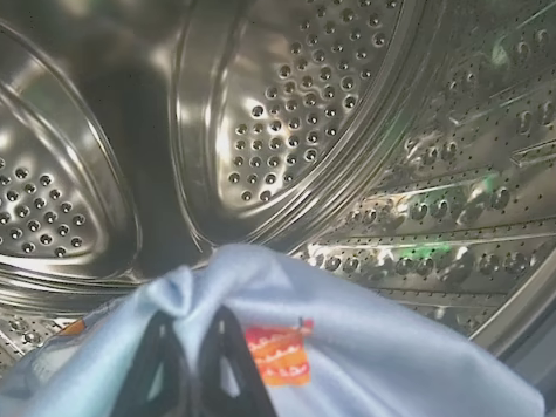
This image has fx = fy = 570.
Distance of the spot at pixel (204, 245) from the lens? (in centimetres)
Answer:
approx. 47 cm
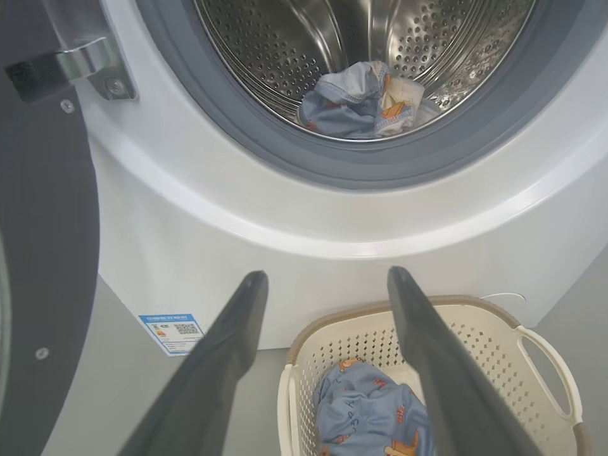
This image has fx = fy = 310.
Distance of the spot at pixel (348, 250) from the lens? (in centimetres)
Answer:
approx. 33 cm
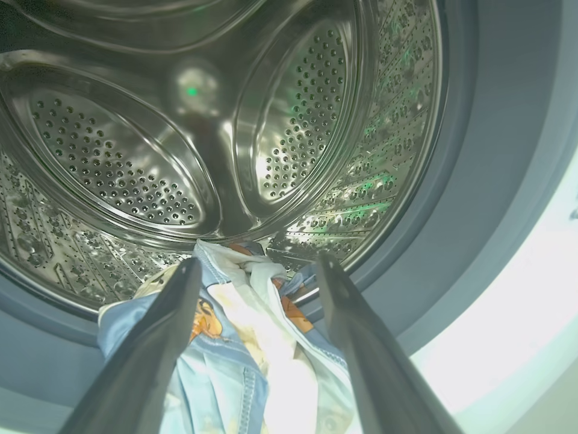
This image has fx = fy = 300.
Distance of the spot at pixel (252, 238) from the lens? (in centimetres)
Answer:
approx. 52 cm
